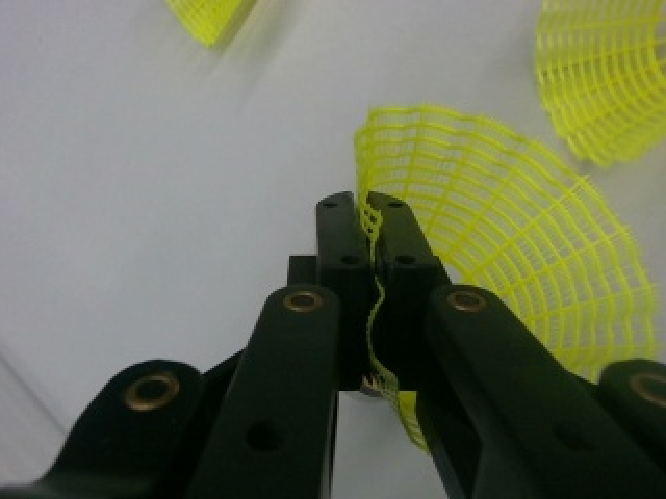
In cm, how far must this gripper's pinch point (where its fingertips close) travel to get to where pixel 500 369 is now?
5.4

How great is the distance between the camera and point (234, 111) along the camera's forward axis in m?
0.200

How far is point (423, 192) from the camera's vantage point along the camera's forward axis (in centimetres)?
16.0

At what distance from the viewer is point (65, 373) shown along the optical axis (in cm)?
19.3

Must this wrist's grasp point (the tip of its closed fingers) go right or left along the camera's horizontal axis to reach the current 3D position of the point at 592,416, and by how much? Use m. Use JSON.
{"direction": "right", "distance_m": 0.027}

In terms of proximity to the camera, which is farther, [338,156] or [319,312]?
[338,156]

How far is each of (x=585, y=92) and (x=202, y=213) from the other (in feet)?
0.498

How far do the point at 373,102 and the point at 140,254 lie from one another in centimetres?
11.9

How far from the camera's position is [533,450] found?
0.049 metres

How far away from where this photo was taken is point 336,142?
182mm

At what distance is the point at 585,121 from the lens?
15.3cm

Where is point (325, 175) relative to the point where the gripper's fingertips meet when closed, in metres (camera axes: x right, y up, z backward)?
(-0.007, 0.025, -0.072)

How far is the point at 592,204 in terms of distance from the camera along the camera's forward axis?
143 mm

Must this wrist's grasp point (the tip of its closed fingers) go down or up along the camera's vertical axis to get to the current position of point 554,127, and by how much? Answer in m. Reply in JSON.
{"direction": "up", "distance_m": 0.038}

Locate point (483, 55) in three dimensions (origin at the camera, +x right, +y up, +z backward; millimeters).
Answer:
(58, 74, -172)

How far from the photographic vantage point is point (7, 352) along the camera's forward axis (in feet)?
0.670

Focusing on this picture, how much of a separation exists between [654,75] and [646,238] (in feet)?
0.179

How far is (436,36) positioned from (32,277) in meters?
0.210

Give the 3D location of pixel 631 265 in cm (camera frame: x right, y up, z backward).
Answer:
(8.9, -0.5, -13.5)

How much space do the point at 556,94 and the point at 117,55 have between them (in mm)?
208

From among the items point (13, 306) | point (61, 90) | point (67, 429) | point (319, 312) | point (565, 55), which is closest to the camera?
point (319, 312)

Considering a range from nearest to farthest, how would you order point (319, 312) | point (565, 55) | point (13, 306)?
point (319, 312) < point (565, 55) < point (13, 306)

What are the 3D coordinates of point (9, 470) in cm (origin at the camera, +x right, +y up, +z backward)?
(-13.7, -9.4, -18.8)

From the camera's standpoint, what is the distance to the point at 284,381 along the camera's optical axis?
0.195ft

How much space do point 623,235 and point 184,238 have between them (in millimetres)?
161

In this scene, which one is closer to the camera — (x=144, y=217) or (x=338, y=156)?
(x=338, y=156)

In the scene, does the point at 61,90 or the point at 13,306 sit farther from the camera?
the point at 61,90
